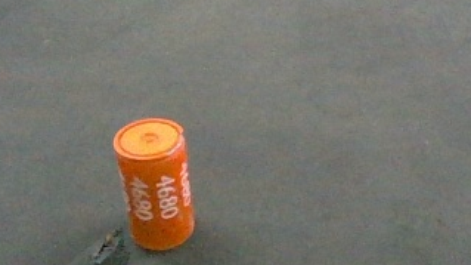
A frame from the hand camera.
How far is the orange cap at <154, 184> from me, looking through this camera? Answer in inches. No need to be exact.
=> 15 in
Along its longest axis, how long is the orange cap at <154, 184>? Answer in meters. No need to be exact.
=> 0.09 m
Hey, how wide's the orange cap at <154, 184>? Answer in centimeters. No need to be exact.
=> 4 cm
